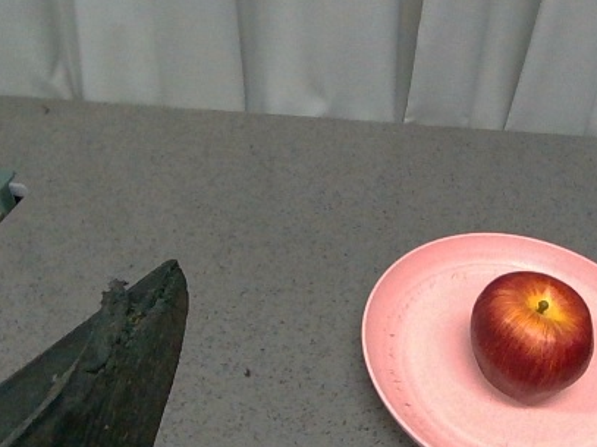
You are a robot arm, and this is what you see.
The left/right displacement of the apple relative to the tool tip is 0.090 meters right.
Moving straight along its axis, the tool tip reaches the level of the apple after 0.195 meters.
